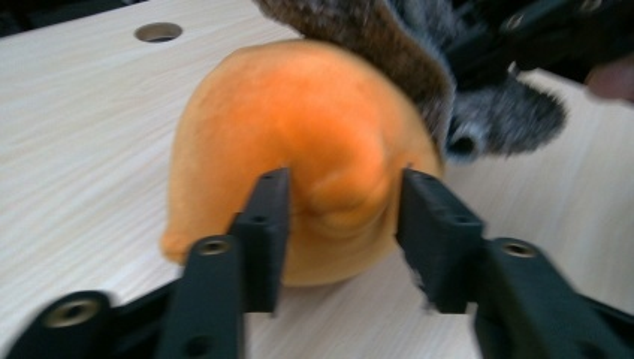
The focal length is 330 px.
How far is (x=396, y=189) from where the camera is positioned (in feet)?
0.37

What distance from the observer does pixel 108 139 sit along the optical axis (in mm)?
242

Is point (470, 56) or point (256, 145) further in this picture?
point (470, 56)

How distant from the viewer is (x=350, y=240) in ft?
0.40

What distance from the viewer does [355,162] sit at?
4.61 inches

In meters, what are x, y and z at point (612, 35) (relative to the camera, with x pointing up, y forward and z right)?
(0.047, 0.106, 0.096)

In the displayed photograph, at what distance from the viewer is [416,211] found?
0.09m

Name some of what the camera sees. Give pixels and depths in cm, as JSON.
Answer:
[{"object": "orange plush toy", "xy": [299, 135], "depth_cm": 10.7}]

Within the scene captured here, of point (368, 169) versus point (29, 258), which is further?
point (29, 258)

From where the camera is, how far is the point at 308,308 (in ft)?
0.56

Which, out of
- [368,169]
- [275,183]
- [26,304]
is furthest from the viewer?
[26,304]

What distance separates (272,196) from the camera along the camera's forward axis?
0.09m

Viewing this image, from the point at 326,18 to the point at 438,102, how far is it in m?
0.06

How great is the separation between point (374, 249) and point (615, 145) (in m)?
0.29

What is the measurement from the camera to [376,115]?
0.404 feet

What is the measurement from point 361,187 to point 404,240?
0.087ft

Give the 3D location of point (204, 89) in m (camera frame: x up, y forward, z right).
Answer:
(0.035, 0.124, -0.043)

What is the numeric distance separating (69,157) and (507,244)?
0.882 feet
